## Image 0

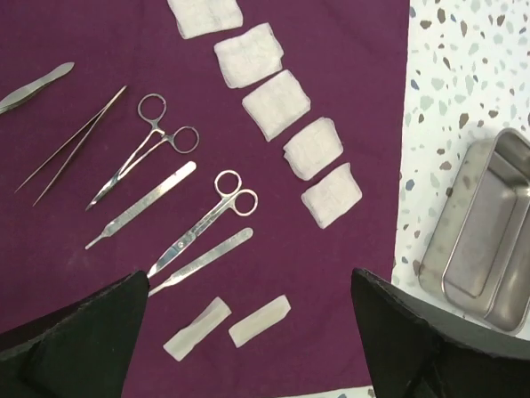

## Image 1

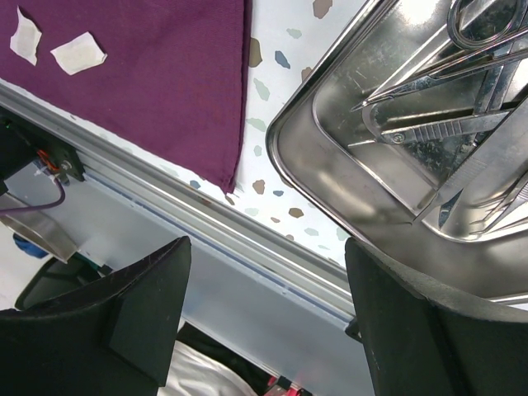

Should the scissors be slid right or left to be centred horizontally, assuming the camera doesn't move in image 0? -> Right.
